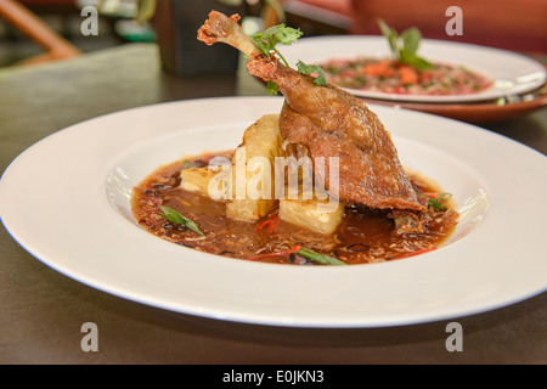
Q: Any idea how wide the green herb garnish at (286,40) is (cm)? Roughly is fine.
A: That'd be about 3 centimeters.
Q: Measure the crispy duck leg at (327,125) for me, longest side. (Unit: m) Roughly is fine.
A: I'd guess 0.16 meters.
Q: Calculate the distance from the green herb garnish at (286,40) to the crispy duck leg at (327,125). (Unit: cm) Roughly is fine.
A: It's about 5 centimeters.
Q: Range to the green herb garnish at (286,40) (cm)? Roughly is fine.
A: Approximately 49 centimeters.
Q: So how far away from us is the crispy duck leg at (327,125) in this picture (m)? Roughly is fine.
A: Somewhere near 0.49 meters.
